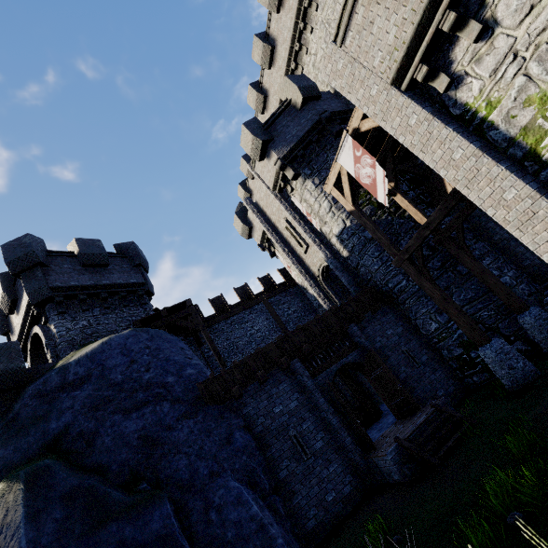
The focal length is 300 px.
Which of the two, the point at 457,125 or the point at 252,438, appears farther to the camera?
the point at 252,438

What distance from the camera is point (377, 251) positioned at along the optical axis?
14.0 m

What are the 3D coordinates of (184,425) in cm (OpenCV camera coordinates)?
(-271, 460, 898)

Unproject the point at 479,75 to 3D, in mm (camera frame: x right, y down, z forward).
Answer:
(4590, -4404, 6657)

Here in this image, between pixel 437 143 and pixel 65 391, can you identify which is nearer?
pixel 437 143

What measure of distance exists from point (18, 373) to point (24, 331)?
5390 mm

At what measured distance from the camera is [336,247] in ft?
52.3

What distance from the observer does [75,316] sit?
14.7 meters

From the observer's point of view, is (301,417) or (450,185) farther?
(450,185)

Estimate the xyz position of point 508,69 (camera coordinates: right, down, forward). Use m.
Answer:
(4.89, -4.25, 6.21)

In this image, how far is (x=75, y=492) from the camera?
6.78m

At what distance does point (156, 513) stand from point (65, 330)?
10.4m

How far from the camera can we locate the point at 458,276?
12.3 metres

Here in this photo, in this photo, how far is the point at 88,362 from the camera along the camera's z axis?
1105 cm

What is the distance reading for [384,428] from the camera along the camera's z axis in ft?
38.5

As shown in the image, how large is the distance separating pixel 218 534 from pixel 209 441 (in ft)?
7.68

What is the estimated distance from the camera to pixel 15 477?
6903mm

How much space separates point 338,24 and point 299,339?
1029 cm

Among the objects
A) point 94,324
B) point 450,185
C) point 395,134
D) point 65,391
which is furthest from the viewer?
point 94,324

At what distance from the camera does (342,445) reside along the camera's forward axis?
9931 millimetres

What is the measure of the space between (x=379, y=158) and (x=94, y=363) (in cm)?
1414

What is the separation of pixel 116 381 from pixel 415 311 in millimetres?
12123

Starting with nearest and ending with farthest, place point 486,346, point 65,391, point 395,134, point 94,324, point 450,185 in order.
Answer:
1. point 395,134
2. point 486,346
3. point 65,391
4. point 450,185
5. point 94,324
